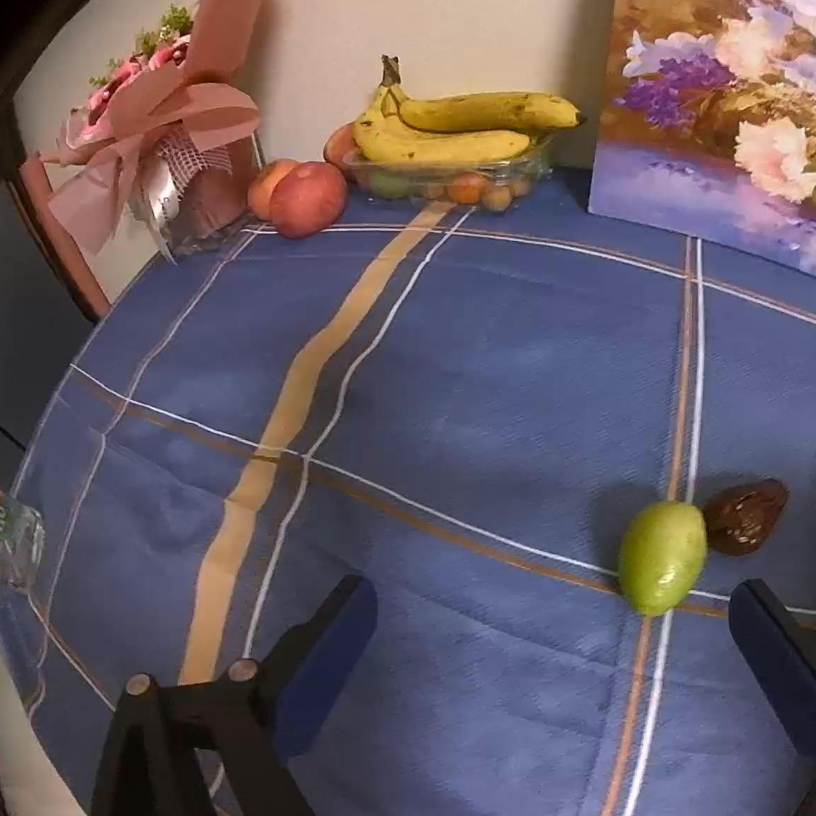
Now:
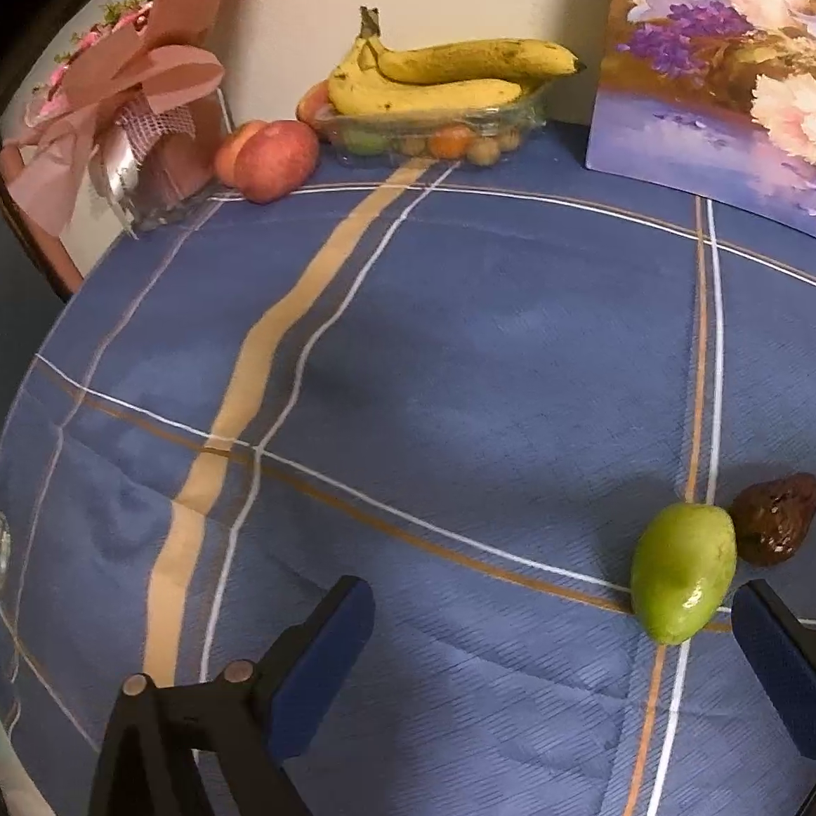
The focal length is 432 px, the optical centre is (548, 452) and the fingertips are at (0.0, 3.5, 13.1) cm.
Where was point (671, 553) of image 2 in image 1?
[651, 542]
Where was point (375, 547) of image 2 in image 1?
[406, 538]
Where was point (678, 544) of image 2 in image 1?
[657, 535]
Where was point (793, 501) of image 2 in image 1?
[757, 500]
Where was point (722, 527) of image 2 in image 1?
[694, 521]
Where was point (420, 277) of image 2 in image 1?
[444, 314]
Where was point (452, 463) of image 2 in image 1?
[470, 470]
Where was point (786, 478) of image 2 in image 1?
[755, 483]
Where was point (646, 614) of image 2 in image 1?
[630, 591]
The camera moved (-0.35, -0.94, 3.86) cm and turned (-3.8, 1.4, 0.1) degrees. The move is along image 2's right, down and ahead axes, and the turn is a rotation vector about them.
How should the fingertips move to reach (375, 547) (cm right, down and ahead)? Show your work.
Match in image 1: (406, 538)
Lens distortion: small
Without the rotation = (406, 538) rotated by (3.8, -1.4, -0.1) degrees = (396, 509)
Shift in y = 509 - 547 = -38 px
Pixels from centre = 509 - 452 = 57 px
Depth = (focal length * move down - pixels from centre * move ahead) / shift = (432 * (-0.94) - 57 * 3.86) / (-38) = (-406.08 - 220.02) / (-38) = -626.1 / (-38) = 16.5 cm
Right of the camera ≈ -7.1 cm
Down from the camera ≈ 3.9 cm
Offset = (right, down, depth) - fingertips = (-7.1, 3.9, 16.5) - (0.0, 3.5, 13.1) = (-7.1, 0.4, 3.4) cm
Between the fingers? no
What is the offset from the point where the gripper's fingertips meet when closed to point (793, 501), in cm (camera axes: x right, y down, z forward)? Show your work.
Match in image 1: (757, 500)
Lens distortion: too large to triangulate
Estimated depth ≈ 15.5 cm
Right of the camera ≈ 10.0 cm
Down from the camera ≈ 2.0 cm
Offset = (right, down, depth) - fingertips = (10.0, 2.0, 15.5) - (0.0, 3.5, 13.1) = (10.0, -1.5, 2.4) cm
Between the fingers? no
